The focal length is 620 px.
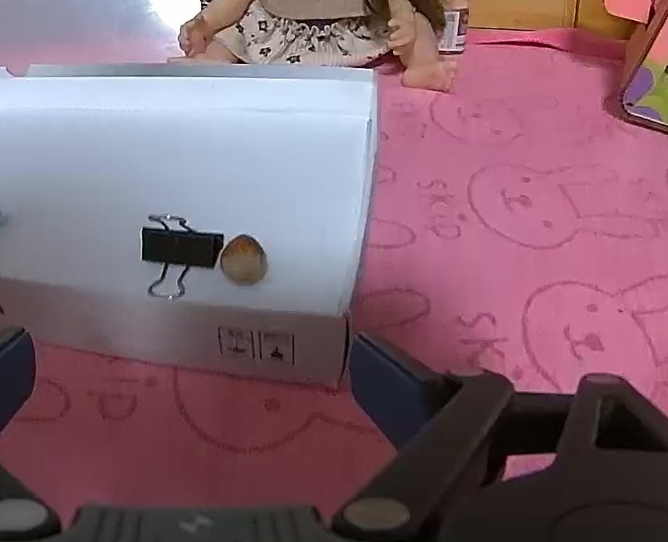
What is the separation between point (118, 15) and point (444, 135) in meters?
0.291

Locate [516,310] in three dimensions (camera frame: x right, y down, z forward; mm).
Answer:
(79, 18, 259)

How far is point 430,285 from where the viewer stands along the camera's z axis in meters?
0.270

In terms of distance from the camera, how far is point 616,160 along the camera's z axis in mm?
360

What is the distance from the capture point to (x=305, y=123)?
377 millimetres

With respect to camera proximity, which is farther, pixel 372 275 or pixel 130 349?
pixel 372 275

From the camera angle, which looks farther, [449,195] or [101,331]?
[449,195]

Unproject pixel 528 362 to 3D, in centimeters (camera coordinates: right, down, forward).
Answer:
(7.8, 3.7, 23.6)

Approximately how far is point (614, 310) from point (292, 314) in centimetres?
15.1

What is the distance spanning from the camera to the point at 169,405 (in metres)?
0.212

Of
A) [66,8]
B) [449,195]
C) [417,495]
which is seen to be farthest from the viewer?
[66,8]

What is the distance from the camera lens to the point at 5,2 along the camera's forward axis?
1.430ft

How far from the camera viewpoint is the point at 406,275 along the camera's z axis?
27.6cm

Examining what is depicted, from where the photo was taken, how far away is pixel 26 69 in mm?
396

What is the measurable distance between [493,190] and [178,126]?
0.197 meters

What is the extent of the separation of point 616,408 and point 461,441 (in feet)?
0.095

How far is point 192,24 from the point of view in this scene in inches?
17.34

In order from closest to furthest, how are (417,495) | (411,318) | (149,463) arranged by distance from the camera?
(417,495)
(149,463)
(411,318)

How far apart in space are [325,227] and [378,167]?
0.071 meters

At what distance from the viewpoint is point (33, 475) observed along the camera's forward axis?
7.21 inches

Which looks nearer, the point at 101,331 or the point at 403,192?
the point at 101,331

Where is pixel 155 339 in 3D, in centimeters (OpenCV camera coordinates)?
(-6.3, 2.5, 21.6)

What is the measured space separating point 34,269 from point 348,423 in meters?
0.162
